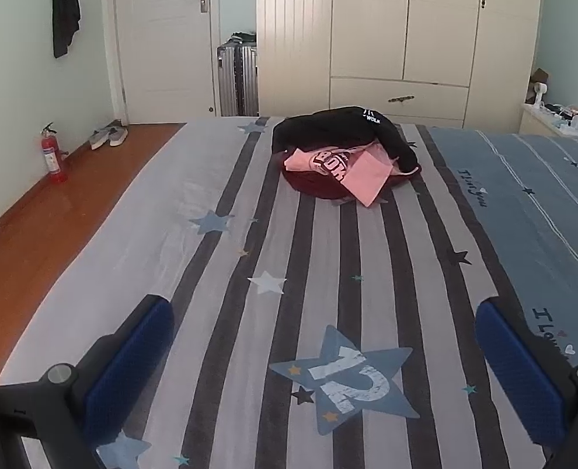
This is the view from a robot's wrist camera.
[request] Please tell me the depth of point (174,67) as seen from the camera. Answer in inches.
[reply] 96.5in.
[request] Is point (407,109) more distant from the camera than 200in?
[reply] No.
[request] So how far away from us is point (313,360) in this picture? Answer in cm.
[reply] 52.9cm.
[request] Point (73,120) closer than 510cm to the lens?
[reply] Yes.
